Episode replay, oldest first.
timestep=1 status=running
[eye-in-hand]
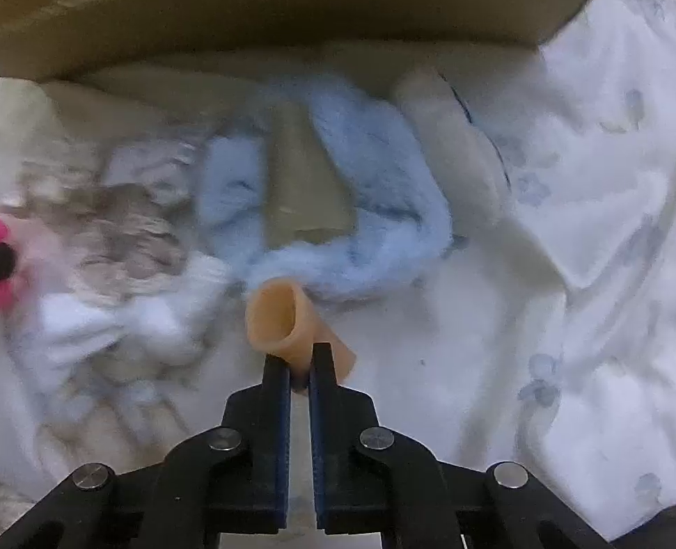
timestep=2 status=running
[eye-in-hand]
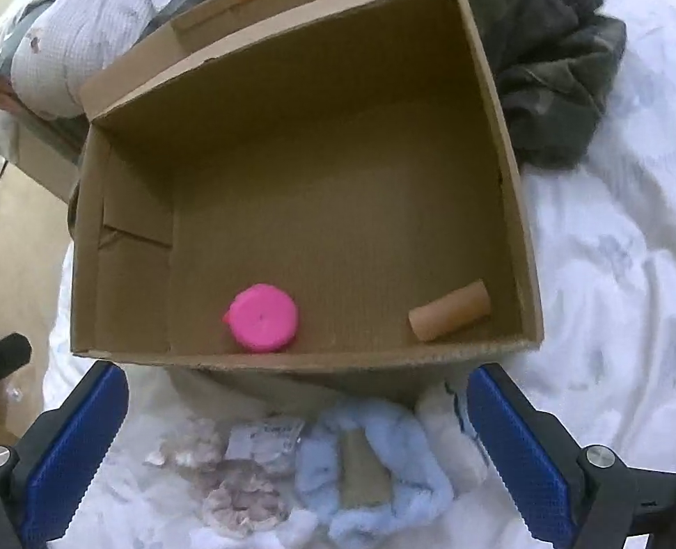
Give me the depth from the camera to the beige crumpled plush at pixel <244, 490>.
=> 23.7 cm
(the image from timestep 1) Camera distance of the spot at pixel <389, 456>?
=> 7.5 cm
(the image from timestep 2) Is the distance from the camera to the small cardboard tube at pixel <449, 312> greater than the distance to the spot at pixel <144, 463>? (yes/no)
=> no
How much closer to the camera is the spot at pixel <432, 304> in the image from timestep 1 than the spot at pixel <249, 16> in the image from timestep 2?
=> 21.1 cm
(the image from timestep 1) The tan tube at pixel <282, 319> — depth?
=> 12.0 cm
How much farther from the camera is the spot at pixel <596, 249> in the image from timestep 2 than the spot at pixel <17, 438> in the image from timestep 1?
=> 5.6 cm
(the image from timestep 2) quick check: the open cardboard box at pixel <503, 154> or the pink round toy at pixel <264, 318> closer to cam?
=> the open cardboard box
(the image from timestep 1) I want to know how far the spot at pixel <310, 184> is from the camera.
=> 12.6 cm
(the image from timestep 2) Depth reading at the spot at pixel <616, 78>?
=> 26.6 cm
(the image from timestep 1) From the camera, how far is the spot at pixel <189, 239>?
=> 16.0 cm
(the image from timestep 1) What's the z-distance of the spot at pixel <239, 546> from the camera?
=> 16.5 cm
